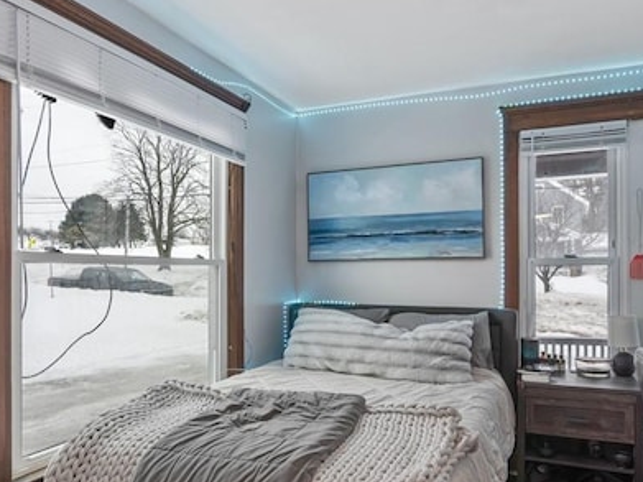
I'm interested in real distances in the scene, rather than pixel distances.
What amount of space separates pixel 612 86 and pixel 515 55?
72cm

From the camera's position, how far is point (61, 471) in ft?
5.71

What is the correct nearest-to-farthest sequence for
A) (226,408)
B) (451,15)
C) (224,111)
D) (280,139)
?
(226,408) → (451,15) → (224,111) → (280,139)

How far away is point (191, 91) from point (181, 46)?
0.80ft

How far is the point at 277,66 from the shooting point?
10.0 ft

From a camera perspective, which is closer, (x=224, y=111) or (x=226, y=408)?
(x=226, y=408)

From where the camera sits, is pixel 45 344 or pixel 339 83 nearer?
pixel 45 344

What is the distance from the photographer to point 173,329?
269 centimetres

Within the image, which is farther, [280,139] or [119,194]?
[280,139]

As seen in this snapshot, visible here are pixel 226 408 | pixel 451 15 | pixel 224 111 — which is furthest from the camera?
pixel 224 111

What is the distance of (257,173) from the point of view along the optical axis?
3.37 meters

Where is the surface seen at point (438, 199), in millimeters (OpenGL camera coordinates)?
(822, 284, -3401)

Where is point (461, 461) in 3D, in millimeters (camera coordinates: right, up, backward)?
(458, -719, -1552)

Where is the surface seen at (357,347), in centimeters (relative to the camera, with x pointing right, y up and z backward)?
(22, -64, -292)

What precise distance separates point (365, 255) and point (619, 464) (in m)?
1.98

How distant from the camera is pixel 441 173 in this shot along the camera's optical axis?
3.39 metres

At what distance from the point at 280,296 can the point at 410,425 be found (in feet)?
6.42

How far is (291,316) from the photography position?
360 centimetres

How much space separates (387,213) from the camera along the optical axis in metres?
3.54

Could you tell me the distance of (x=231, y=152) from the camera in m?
3.02

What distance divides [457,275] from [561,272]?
67 cm

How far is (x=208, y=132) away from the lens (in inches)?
111

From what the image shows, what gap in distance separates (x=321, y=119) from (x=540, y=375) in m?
2.38
